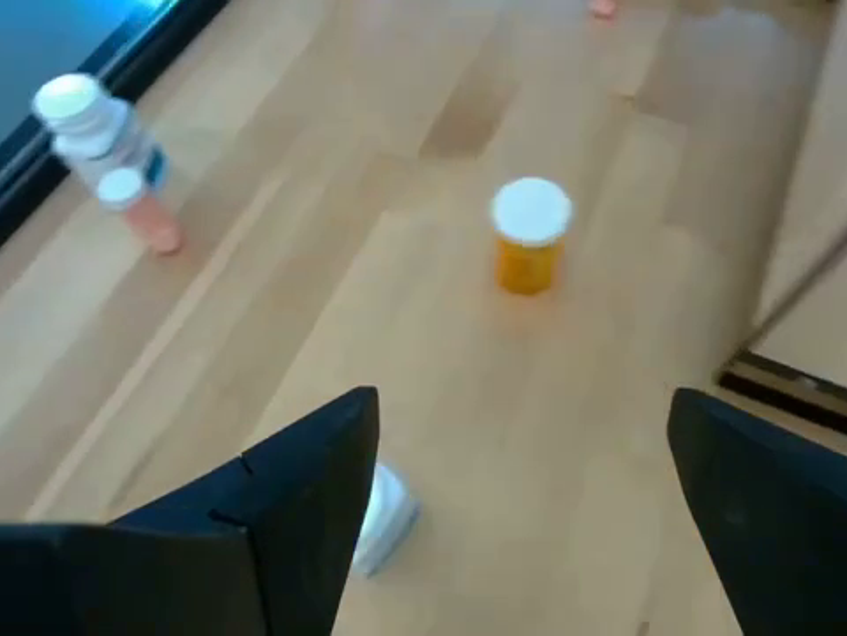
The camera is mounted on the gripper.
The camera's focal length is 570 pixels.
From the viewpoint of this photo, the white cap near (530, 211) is 32.4cm away.
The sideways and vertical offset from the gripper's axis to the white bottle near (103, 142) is 24.8cm left and 4.1cm up.
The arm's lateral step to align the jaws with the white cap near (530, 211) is 2.3cm right.
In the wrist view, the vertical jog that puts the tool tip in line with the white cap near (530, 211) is 0.5cm up.
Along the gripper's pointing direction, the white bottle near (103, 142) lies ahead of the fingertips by 28.4cm.
